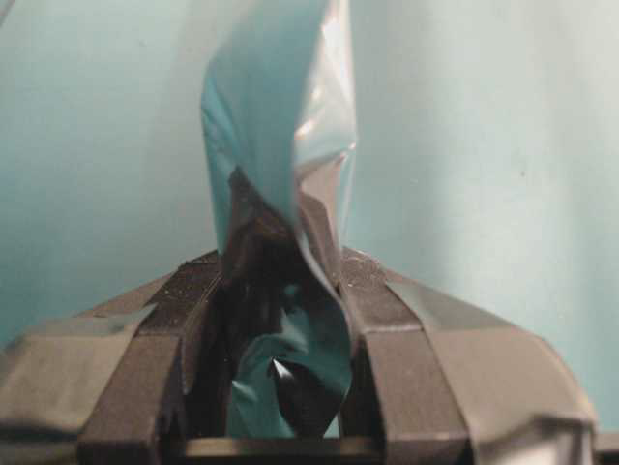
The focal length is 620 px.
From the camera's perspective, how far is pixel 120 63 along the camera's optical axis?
0.660 ft

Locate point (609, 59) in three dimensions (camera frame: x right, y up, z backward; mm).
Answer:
(111, 60, -218)

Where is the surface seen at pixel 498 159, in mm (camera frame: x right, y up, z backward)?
(61, 21, -189)

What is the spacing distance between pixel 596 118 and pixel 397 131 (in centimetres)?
6.7

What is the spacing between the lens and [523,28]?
8.84 inches

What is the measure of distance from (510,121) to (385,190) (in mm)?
52

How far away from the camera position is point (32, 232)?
0.163m

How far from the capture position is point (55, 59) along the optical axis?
20.1 cm

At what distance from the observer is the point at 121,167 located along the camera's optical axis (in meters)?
0.177

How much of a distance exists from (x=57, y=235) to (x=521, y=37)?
0.171 metres

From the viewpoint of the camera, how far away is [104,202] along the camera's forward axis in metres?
0.170

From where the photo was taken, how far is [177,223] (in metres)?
0.168

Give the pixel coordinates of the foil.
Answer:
[280,117]

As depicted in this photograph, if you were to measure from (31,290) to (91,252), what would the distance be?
1.7cm

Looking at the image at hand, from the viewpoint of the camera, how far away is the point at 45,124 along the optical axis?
0.185 metres
